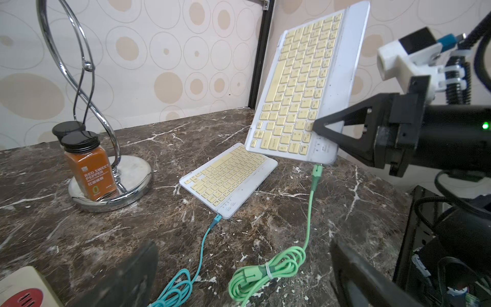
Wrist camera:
<question>In the real world, how long is the orange spice bottle at pixel (86, 155)?
(A) 11.3 centimetres
(B) 21.1 centimetres</question>
<answer>A</answer>
<question>The orange spice bottle at pixel (86, 155) — depth?
(A) 12.7 centimetres
(B) 26.4 centimetres</question>
<answer>B</answer>
